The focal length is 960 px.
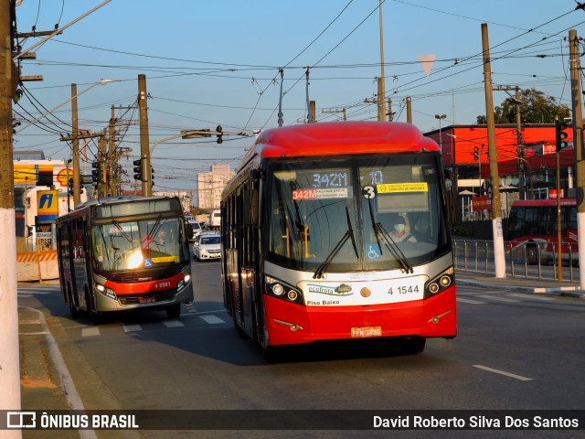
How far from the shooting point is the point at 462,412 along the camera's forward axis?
8695mm

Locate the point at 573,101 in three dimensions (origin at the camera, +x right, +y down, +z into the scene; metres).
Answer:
(7.73, -3.23, 26.33)

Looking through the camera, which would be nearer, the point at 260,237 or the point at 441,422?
the point at 441,422

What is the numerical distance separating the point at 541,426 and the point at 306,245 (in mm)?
4518

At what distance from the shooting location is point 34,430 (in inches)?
365

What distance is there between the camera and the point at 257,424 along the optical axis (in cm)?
880

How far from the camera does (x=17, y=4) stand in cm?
2047

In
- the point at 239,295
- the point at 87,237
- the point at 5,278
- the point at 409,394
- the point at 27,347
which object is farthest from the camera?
the point at 87,237

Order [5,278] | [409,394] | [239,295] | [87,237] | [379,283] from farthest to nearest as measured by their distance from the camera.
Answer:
[87,237]
[239,295]
[379,283]
[409,394]
[5,278]

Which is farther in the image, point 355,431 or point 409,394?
point 409,394

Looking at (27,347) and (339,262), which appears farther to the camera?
(27,347)

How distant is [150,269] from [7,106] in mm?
15488

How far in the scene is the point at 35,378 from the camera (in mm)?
13359

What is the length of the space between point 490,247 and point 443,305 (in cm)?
2715

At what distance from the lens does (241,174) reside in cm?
1515

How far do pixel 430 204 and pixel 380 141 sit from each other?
103cm

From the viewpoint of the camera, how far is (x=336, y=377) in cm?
1150

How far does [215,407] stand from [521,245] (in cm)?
2822

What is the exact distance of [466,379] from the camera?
10766mm

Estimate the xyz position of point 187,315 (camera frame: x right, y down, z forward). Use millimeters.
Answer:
(-2707, 2494, 24750)

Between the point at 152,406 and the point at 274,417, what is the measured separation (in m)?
1.88

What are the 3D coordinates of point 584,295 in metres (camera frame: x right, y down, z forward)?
(7.66, 2.00, 25.09)

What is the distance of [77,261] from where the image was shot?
985 inches
